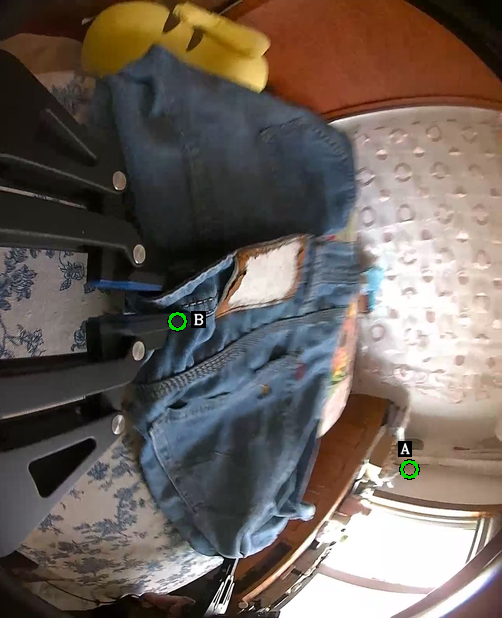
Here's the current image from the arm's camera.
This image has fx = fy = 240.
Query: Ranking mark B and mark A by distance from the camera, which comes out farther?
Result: Mark A lies farther out.
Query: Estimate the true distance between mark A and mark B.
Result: That's roughly 2.321 metres.
